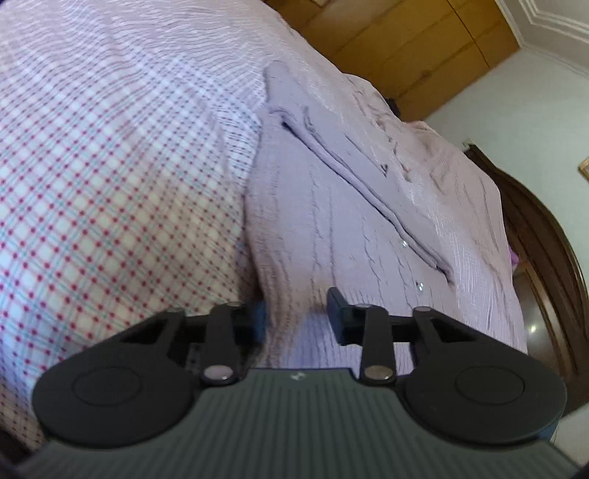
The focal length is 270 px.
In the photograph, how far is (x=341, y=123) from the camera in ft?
1.694

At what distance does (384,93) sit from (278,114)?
123.54 inches

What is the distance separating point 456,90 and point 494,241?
2.574m

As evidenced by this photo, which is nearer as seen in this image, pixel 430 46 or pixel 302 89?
pixel 302 89

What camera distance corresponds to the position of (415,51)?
95.53 inches

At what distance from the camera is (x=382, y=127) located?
1177 millimetres

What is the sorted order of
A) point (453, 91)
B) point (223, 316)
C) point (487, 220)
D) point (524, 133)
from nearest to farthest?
point (223, 316), point (487, 220), point (524, 133), point (453, 91)

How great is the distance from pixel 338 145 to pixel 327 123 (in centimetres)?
5.7

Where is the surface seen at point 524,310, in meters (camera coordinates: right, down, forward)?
(1.277, 0.458, 1.106)

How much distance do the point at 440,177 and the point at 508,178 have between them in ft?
3.075

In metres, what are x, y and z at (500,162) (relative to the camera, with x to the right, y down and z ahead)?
(1.810, -0.596, 1.913)

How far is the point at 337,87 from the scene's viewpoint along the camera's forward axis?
0.870 m

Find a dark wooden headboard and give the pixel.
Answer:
[545, 235]

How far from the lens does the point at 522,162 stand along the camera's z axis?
1.699m

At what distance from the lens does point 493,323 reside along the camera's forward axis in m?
0.725

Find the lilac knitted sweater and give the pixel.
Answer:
[331, 228]

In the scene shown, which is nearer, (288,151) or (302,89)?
(288,151)

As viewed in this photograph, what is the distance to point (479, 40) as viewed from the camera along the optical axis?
2.175m

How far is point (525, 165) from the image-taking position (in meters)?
1.670
